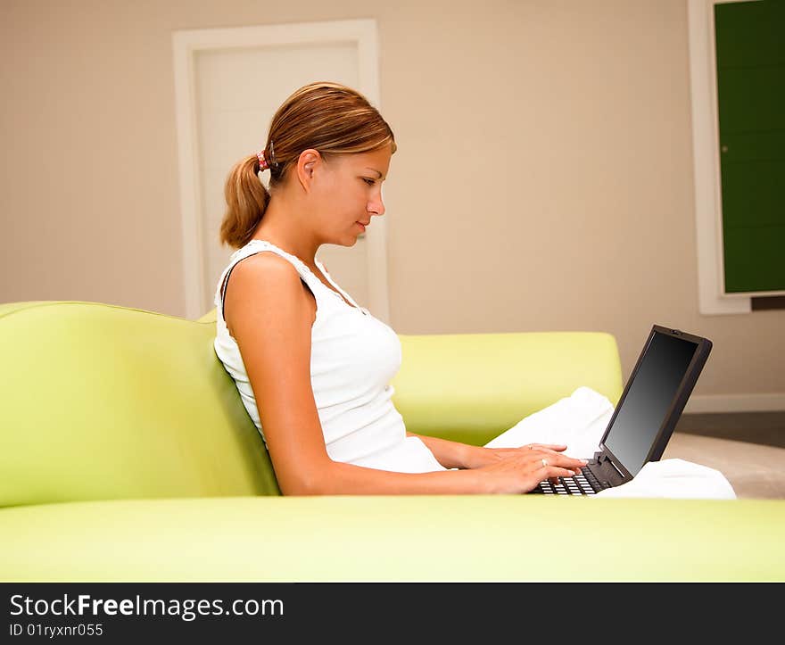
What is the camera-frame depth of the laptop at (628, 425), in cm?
144.8
